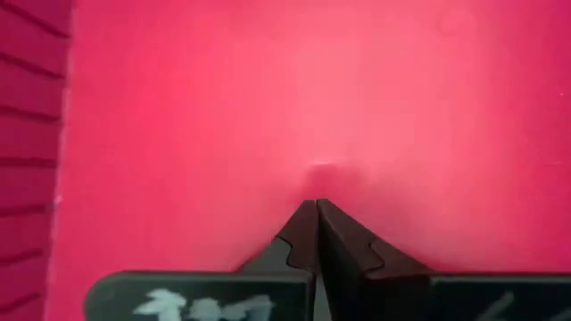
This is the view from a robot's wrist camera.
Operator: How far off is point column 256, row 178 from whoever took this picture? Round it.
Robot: It's about 6 in away.
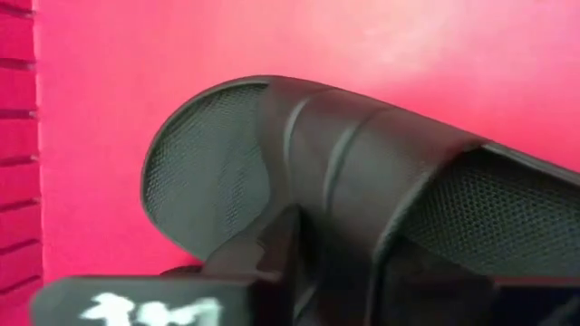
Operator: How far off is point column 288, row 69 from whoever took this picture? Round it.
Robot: It's about 6 in away.
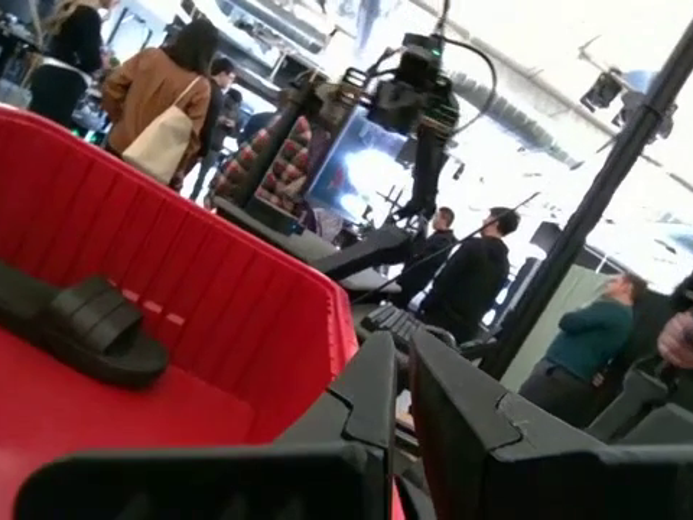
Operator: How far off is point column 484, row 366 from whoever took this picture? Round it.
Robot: It's about 30 in away.
